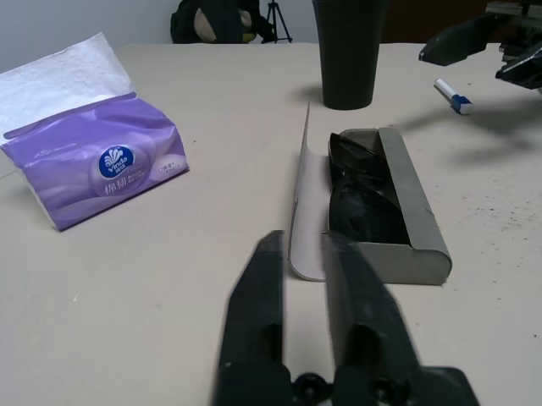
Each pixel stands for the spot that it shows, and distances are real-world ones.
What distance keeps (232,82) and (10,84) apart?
35.3 centimetres

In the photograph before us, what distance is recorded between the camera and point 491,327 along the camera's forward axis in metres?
0.152

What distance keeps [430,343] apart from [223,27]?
1617 mm

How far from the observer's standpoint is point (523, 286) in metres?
0.169

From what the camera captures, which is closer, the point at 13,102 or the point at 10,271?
the point at 10,271

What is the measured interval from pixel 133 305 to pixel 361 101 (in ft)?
1.078

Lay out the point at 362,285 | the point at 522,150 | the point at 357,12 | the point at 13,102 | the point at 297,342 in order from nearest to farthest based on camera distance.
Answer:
the point at 362,285 < the point at 297,342 < the point at 13,102 < the point at 522,150 < the point at 357,12

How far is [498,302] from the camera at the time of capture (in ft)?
0.534

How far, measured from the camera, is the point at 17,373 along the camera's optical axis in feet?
0.528

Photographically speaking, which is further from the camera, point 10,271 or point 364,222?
point 10,271

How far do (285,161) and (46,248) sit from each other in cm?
20.4

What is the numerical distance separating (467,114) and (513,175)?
0.125 metres

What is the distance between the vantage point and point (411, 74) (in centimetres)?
48.6

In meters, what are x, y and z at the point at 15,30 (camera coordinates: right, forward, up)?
(-0.915, 1.165, 0.626)

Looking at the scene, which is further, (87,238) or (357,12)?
(357,12)

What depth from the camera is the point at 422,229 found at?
17.4 cm

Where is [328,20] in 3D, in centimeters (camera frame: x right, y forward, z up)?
(5.8, 34.4, 19.3)

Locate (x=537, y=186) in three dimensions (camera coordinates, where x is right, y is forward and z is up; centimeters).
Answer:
(18.9, 23.5, 1.4)

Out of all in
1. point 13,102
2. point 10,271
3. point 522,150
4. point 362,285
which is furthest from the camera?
point 522,150

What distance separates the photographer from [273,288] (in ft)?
0.287

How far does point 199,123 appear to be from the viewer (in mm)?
414

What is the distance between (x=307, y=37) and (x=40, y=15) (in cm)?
149.2

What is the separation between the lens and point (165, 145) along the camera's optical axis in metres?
0.281
